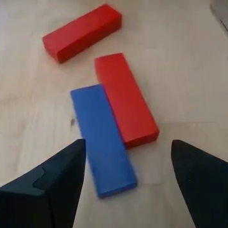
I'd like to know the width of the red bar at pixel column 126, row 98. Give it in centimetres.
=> Probably around 2.4 centimetres.
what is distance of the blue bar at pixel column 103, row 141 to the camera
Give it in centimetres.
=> Close to 13.2 centimetres.
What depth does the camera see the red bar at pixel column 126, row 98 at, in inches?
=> Close to 5.8 inches.
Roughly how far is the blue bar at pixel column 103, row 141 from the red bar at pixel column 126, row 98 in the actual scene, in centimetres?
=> They're about 3.6 centimetres apart.
